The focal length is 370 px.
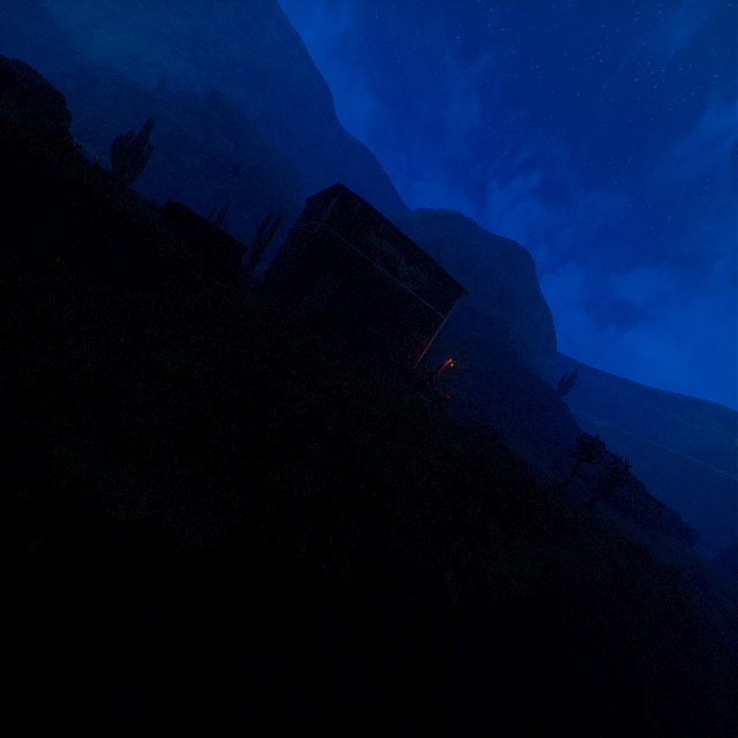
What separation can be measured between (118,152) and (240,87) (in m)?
74.5

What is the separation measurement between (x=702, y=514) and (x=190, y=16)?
416 feet

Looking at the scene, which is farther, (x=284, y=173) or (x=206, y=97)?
(x=284, y=173)

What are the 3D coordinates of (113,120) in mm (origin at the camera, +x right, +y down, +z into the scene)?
(-29072, -28284, 42000)

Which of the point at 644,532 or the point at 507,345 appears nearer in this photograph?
the point at 644,532

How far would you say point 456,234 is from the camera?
63.2 metres

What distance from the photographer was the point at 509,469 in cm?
1542

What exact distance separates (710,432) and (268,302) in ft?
315

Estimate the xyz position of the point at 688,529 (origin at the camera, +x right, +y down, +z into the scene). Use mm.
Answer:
(27154, 13650, 31312)

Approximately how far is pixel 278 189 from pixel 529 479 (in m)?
46.7

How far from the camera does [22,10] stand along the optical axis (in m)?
48.5

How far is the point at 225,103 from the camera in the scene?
2026 inches

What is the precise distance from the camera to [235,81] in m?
75.5

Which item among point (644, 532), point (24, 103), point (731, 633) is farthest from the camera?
point (644, 532)

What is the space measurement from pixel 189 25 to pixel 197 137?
52.8 metres

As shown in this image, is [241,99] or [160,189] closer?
[160,189]

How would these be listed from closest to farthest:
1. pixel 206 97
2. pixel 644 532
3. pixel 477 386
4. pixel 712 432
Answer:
1. pixel 644 532
2. pixel 477 386
3. pixel 206 97
4. pixel 712 432

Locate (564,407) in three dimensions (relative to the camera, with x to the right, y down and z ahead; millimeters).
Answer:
(21485, 4246, 40562)

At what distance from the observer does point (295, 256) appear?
2042 cm

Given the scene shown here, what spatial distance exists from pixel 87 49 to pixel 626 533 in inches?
3685

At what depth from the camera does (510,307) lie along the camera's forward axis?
52750 millimetres

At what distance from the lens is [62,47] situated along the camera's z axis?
5125 centimetres

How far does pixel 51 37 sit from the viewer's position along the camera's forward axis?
166 ft
